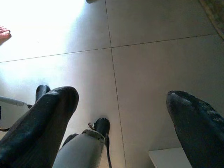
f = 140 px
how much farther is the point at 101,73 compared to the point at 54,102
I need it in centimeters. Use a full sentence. The depth offset of the point at 101,73 relative to the point at 54,102 is 60.0 cm.
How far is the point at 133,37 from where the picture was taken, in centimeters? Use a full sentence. The range from the camera to the point at 133,37 is 66.3 cm.
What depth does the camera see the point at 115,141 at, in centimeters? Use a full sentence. Measured from the camera, the point at 115,141 is 65.1 cm away.
